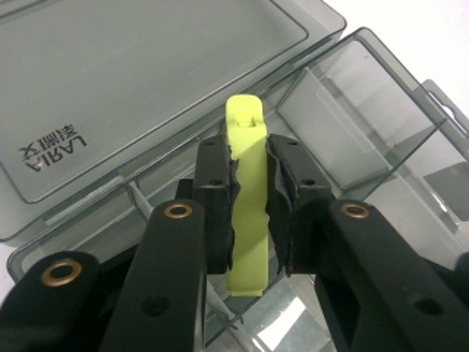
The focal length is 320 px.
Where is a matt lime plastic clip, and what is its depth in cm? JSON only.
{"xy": [248, 276], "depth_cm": 9.4}
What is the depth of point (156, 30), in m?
0.187
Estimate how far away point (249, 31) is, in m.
0.195
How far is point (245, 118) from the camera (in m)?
0.100
